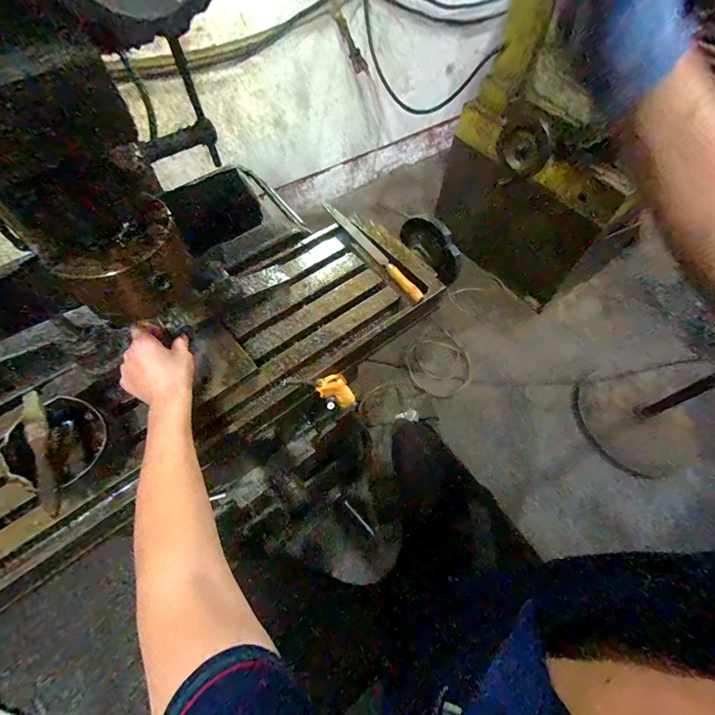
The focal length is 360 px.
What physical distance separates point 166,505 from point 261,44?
1.648 metres

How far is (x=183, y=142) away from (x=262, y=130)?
4.793ft

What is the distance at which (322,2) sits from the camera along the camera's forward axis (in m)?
1.325

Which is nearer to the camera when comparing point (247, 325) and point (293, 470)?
point (247, 325)

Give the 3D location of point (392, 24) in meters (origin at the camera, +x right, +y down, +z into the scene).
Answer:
(0.160, -1.501, 1.618)

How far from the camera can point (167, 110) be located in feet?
4.209

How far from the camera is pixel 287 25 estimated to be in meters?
1.332

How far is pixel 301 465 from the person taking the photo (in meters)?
0.644

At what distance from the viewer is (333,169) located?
192.5 centimetres

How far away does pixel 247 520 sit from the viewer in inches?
22.89

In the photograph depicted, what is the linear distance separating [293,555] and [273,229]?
0.558 metres

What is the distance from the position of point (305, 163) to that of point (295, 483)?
167.0 cm

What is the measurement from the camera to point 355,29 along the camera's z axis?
1424 mm

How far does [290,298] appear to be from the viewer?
0.579 metres

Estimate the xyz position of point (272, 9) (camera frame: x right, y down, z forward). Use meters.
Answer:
(-0.301, -1.236, 1.274)

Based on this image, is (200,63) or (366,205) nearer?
(200,63)

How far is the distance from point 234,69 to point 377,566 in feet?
5.466

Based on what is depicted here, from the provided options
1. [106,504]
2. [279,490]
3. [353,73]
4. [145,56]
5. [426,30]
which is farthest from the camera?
[426,30]

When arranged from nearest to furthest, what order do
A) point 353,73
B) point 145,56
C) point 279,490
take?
1. point 279,490
2. point 145,56
3. point 353,73

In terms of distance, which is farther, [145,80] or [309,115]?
[309,115]

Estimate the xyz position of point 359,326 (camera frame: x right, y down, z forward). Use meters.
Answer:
(0.003, -0.049, 0.569)

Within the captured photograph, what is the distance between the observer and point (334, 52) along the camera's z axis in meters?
1.475

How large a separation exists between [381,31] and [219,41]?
83.6 cm
